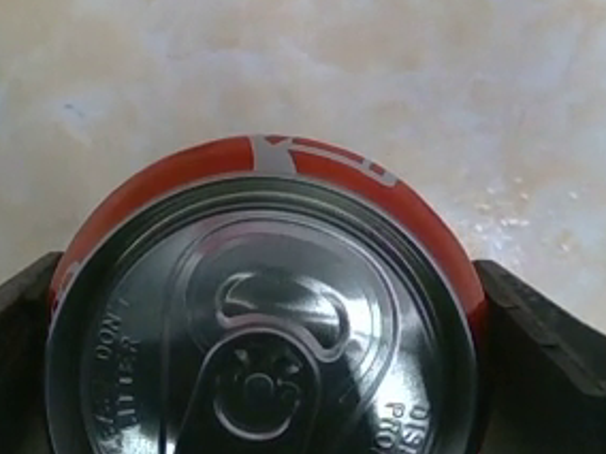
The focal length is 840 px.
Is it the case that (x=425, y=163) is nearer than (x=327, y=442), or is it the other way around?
(x=327, y=442)

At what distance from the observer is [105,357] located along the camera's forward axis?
107 mm

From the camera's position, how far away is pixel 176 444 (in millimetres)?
107

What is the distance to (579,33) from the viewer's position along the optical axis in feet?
0.855

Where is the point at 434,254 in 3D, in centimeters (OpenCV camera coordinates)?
(1.7, 0.3, 11.0)

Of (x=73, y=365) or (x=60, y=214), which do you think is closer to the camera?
(x=73, y=365)

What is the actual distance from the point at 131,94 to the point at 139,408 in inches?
6.61

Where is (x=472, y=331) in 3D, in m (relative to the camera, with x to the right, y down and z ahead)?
(0.022, 0.014, 0.112)

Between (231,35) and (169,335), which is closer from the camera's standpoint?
(169,335)

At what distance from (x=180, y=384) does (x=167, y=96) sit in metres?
0.166

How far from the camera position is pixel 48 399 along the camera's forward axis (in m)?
0.108

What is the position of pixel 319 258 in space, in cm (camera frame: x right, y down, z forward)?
(0.2, 0.4, 10.7)

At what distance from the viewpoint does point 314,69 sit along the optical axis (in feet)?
0.851

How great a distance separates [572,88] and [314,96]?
0.081 metres

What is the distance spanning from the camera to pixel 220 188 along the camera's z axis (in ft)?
0.350

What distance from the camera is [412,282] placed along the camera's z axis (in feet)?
0.356

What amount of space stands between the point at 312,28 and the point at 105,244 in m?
0.168

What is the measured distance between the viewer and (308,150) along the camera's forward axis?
0.115 m

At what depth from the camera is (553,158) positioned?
0.259m

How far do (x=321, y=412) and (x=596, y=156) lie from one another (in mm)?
182
